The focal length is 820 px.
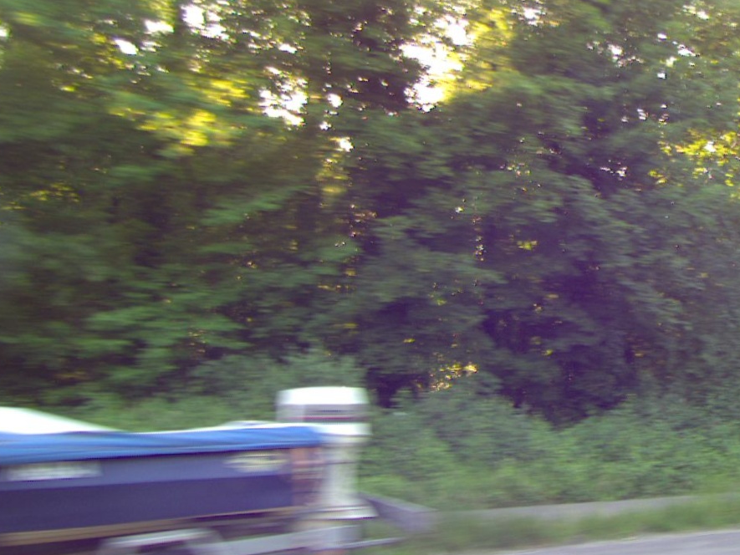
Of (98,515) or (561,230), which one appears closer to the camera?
(98,515)

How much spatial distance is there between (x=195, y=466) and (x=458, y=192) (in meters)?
11.1

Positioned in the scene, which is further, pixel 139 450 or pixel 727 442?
pixel 727 442

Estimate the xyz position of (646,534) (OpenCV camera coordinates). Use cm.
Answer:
(300, 268, 842)

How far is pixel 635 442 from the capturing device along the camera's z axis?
1413 cm

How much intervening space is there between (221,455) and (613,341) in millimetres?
15212

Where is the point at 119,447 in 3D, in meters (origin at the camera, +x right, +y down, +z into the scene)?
(-1.54, 1.03, 5.42)

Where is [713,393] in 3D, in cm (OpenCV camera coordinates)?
(779, 246, 1763)

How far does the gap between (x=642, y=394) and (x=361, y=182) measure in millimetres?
7390

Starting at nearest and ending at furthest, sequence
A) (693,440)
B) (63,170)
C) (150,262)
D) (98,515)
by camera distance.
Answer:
(98,515) → (693,440) → (63,170) → (150,262)

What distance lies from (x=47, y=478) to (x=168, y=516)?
0.94m

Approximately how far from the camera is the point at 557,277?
19274 millimetres

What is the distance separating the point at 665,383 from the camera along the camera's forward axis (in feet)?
59.6

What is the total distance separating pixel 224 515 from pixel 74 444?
1.13 metres

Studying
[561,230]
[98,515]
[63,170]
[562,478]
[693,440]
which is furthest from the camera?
[561,230]

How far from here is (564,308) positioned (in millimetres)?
17496

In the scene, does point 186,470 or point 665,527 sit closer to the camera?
point 186,470

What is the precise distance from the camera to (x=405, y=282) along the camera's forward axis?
15.5 m

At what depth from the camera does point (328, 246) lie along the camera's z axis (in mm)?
16903

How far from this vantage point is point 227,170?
54.6ft

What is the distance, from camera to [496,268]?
17.5 m

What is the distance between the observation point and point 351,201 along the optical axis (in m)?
16.4

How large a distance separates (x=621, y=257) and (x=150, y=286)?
9.57 metres
